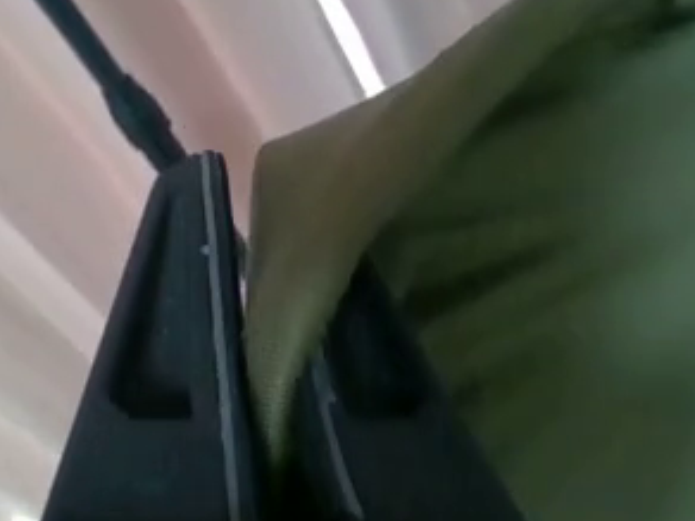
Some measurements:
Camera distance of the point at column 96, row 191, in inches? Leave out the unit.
32.3
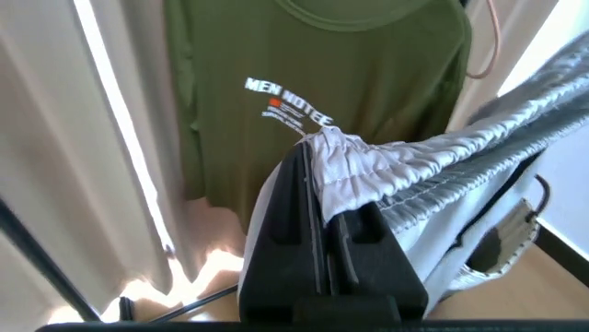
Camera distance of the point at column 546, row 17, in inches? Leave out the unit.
34.4
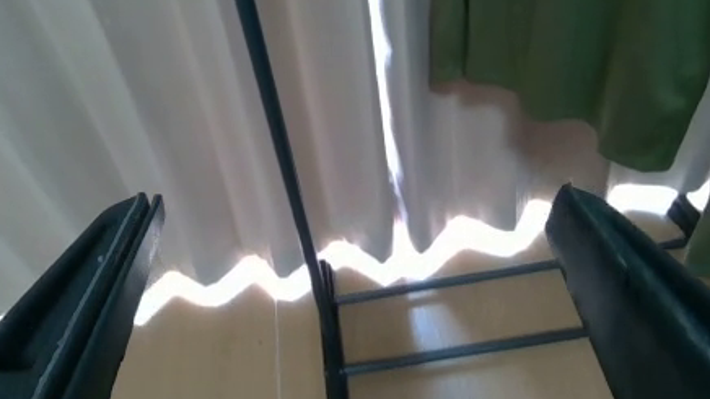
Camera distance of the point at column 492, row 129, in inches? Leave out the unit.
38.1
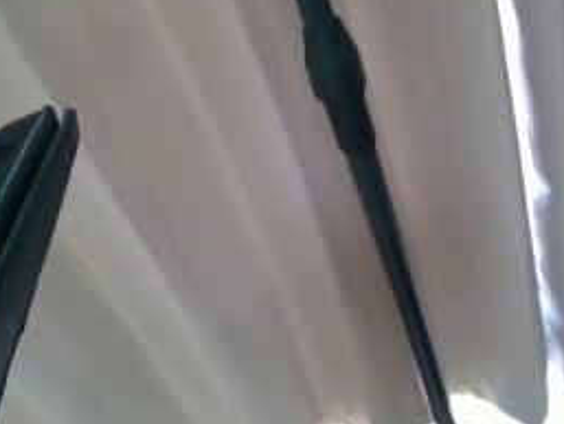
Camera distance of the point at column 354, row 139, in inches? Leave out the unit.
18.5
